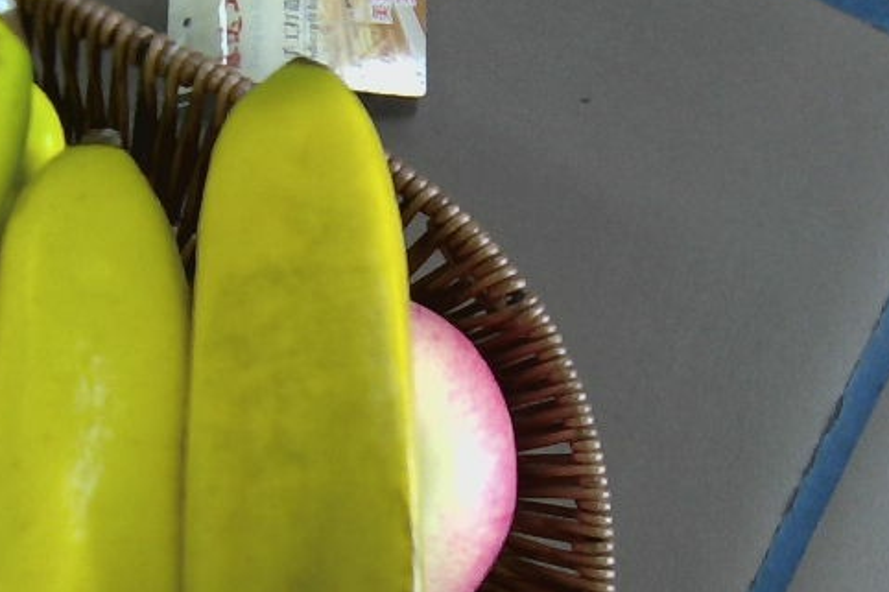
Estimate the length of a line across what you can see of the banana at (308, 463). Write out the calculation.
True span ≈ 3.6 cm
Opposite edges: (187, 470), (411, 458)
Span in pixels = √((411 − 187)² + (470 − 458)²) = 224 px
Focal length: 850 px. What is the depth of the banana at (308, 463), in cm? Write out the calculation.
Depth = focal length × true span / span in pixels = 850 × 3.6 / 224 = 13.7 cm
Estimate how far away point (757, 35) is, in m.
0.245
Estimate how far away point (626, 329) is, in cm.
24.7
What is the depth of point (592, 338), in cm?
24.7
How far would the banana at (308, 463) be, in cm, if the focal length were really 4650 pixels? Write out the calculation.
Depth = focal length × true span / span in pixels = 4650 × 3.6 / 224 = 74.7 cm
